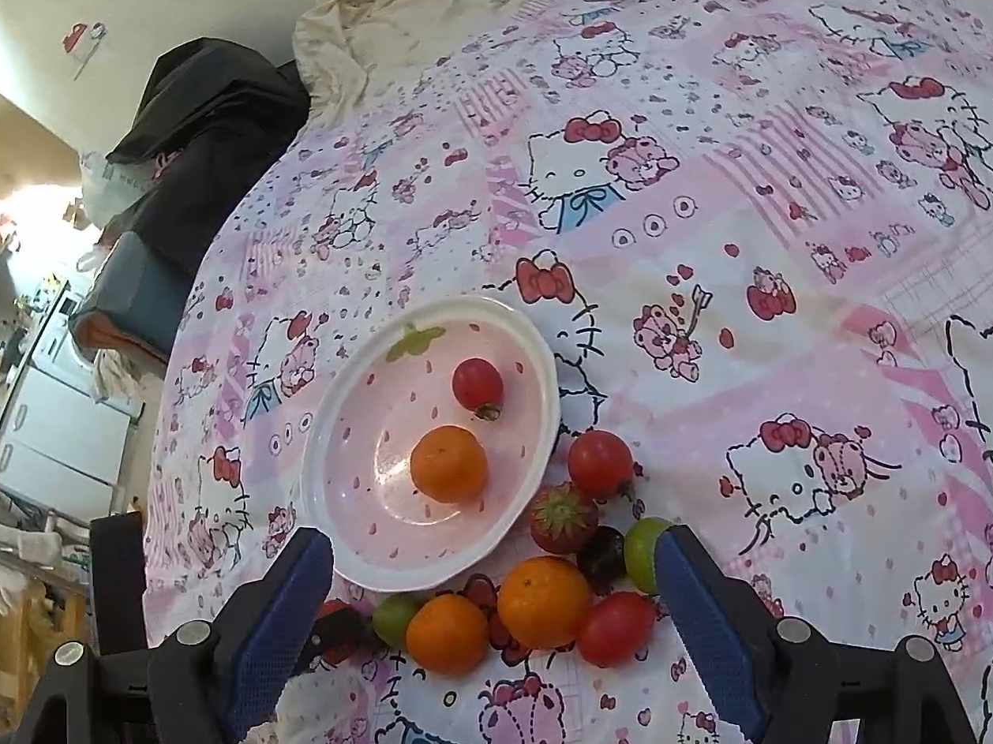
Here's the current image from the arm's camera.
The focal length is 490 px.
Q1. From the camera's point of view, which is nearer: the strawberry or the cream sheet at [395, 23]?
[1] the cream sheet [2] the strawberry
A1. 2

